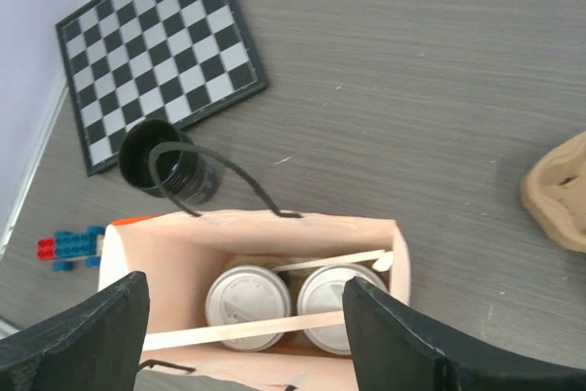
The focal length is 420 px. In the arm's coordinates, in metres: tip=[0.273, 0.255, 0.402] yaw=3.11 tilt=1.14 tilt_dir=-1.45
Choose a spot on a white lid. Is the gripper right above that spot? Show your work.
White lid: at (248, 294)
Where the gripper would land: (353, 321)
Error right in the picture ≈ -0.092 m
Error up in the picture ≈ 0.025 m
Picture right, in the arm's axes = (cos(yaw), sin(yaw)) = (cos(3.11), sin(3.11)) = (-1.000, 0.032)
Picture up, in the arm's axes = (-sin(yaw), cos(yaw)) = (-0.032, -1.000)
Move = error right · picture right + error up · picture up = -0.092 · (-1.000, 0.032) + 0.025 · (-0.032, -1.000) = (0.091, -0.028) m
Goal = tip + move = (0.273, 0.255) + (0.091, -0.028) = (0.364, 0.227) m
Length of the move = √(0.091² + (-0.028)²) = 0.095 m
Lined up (within 0.02 m)? 0.095 ≥ 0.02, so no
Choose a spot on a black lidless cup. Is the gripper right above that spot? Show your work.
Black lidless cup: at (185, 172)
Where the gripper would land: (353, 321)
Error right in the picture ≈ -0.172 m
Error up in the picture ≈ 0.172 m
Picture right, in the arm's axes = (cos(yaw), sin(yaw)) = (cos(3.11), sin(3.11)) = (-1.000, 0.032)
Picture up, in the arm's axes = (-sin(yaw), cos(yaw)) = (-0.032, -1.000)
Move = error right · picture right + error up · picture up = -0.172 · (-1.000, 0.032) + 0.172 · (-0.032, -1.000) = (0.166, -0.178) m
Goal = tip + move = (0.273, 0.255) + (0.166, -0.178) = (0.439, 0.077) m
Length of the move = √(0.166² + (-0.178)²) = 0.243 m
Lined up (within 0.02 m)? 0.243 ≥ 0.02, so no
